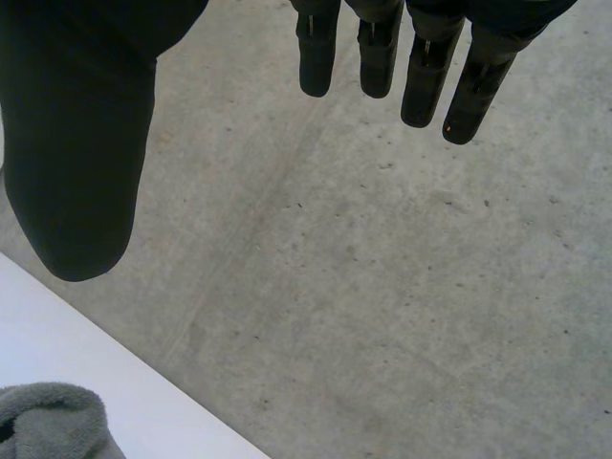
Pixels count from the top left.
Prompt: I'm trying to figure out if point (483, 277) or point (79, 285) is closer to the camera. Which?
Response: point (483, 277)

Prompt: For the log: distance between point (535, 159) and point (304, 228), in centimetres?
Response: 42.4

Prompt: camera to point (400, 234) distance pls
In centimetres, please.
Response: 68.1

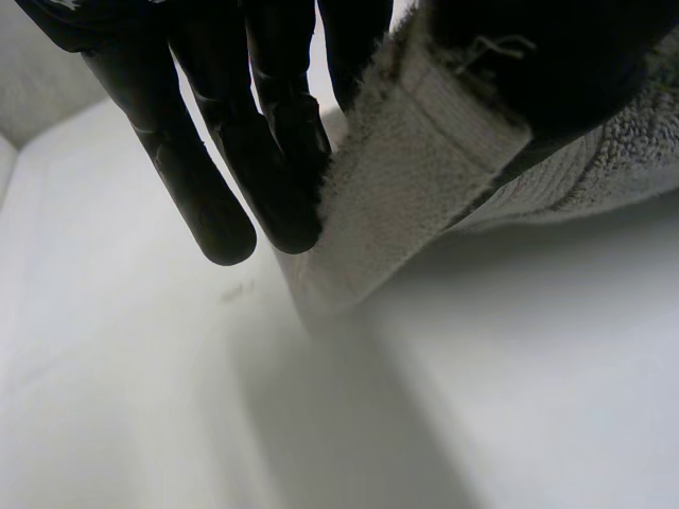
Prompt: I'm trying to figure out if point (206, 422) or point (534, 386) is closer to the camera. Which?
Response: point (534, 386)

Prompt: For the log: distance between point (206, 422) and point (3, 148), in centimetres?
Response: 63.7

Prompt: camera to point (3, 148) distance pls
In centimetres, please.
Response: 62.6

